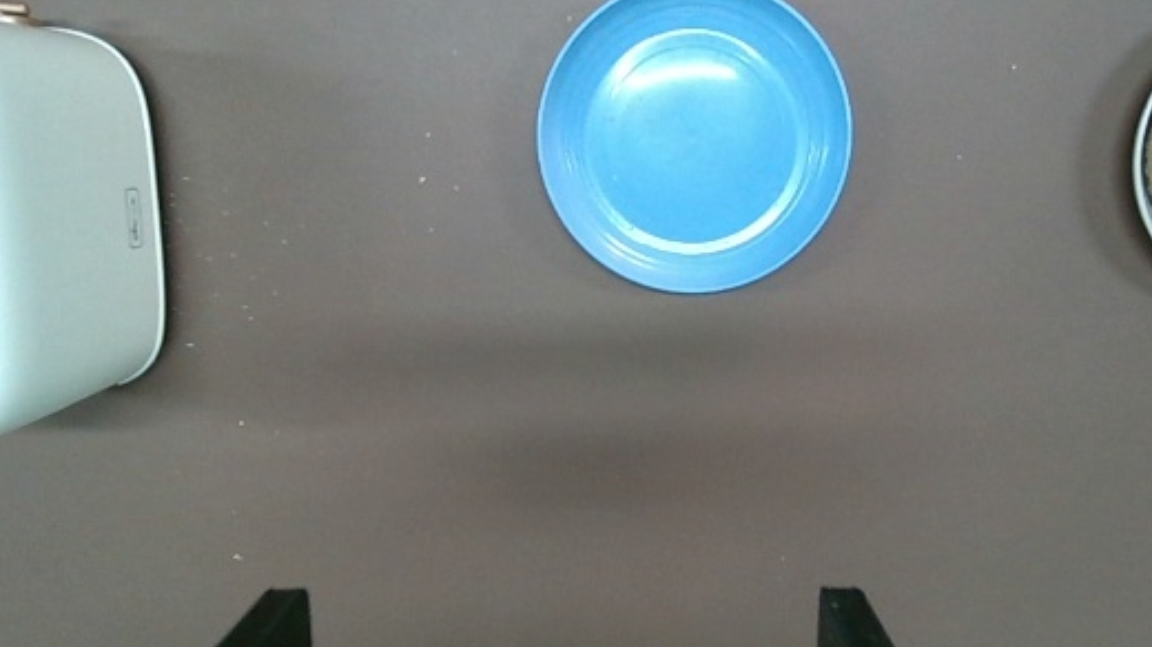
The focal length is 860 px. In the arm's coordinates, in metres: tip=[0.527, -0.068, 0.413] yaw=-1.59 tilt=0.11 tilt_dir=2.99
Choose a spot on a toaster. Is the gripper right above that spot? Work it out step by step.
Toaster: pixel (29, 249)
Where the gripper would land: (615, 254)
Gap right in the image ≈ -0.299 m
Gap up in the image ≈ 0.030 m
Image right, in the arm's axes = (cos(yaw), sin(yaw)) = (cos(-1.59), sin(-1.59)) = (-0.019, -1.000)
Image up, in the arm's axes = (-sin(yaw), cos(yaw)) = (1.000, -0.019)
Move = gap right × image right + gap up × image up = -0.299 × (-0.019, -1.000) + 0.030 × (1.000, -0.019) = (0.036, 0.298) m
Goal = tip + move = (0.527, -0.068) + (0.036, 0.298) = (0.563, 0.230) m
Distance to move = √(0.036² + 0.298²) = 0.300 m
Lined up (within 0.02 m)? 0.300 ≥ 0.02, so no
